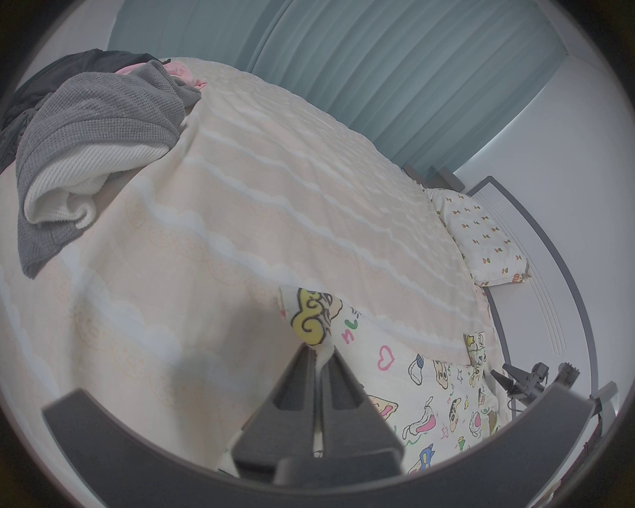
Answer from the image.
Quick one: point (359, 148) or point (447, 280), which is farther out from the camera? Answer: Point (359, 148).
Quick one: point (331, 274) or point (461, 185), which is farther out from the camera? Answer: Point (461, 185).
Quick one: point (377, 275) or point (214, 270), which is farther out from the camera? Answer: Point (377, 275).
